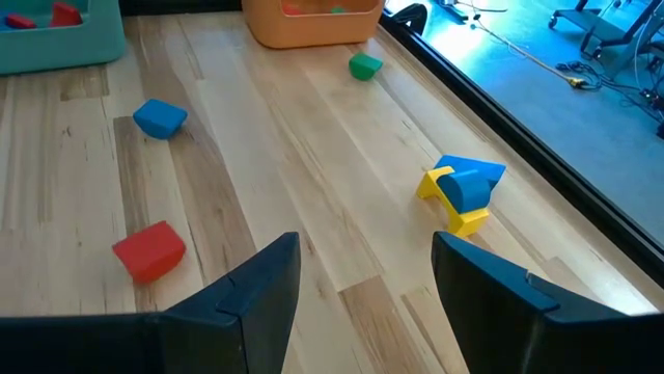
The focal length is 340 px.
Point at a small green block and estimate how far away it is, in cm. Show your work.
Position in the image: (365, 65)
Opposite edges: (350, 60), (375, 73)
Span in the image = sqrt((375 - 350)**2 + (73 - 60)**2) = 28 px
True span ~ 3.6 cm
Distance from the camera = focal length * true span / span in the image = 340 * 3.6 / 28 = 43.7 cm
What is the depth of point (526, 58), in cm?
251.0
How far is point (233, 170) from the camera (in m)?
0.31
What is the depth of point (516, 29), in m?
2.85
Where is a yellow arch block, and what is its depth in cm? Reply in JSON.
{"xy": [467, 222], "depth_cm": 28.2}
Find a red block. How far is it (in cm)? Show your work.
Position in the image: (150, 250)
Opposite edges: (139, 233), (166, 272)
Span in the image = sqrt((166 - 139)**2 + (272 - 233)**2) = 47 px
True span ~ 3.3 cm
Distance from the camera = focal length * true span / span in the image = 340 * 3.3 / 47 = 23.9 cm
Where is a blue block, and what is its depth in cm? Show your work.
Position in the image: (160, 117)
Opposite edges: (139, 108), (178, 128)
Span in the image = sqrt((178 - 139)**2 + (128 - 108)**2) = 44 px
True span ~ 4.1 cm
Distance from the camera = focal length * true span / span in the image = 340 * 4.1 / 44 = 31.7 cm
